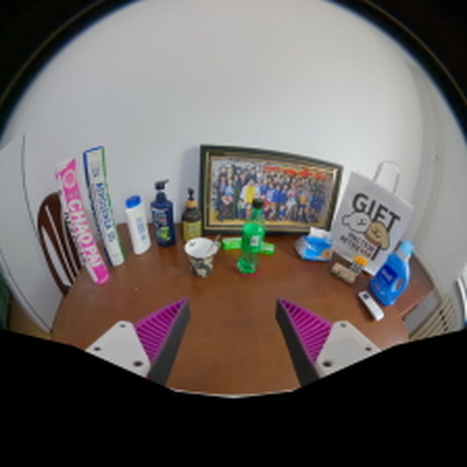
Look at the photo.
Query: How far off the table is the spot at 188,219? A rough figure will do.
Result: Approximately 11cm
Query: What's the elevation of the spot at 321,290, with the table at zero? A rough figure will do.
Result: Approximately 0cm
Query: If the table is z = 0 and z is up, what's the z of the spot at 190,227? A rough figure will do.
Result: Approximately 9cm
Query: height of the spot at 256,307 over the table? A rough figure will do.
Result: Approximately 0cm
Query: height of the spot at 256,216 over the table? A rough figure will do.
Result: Approximately 21cm
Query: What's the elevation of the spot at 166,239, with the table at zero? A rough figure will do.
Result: Approximately 4cm
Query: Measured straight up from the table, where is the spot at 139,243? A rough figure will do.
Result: Approximately 5cm
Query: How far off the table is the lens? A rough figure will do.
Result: Approximately 43cm
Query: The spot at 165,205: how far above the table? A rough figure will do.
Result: Approximately 17cm
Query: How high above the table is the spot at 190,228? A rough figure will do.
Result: Approximately 8cm
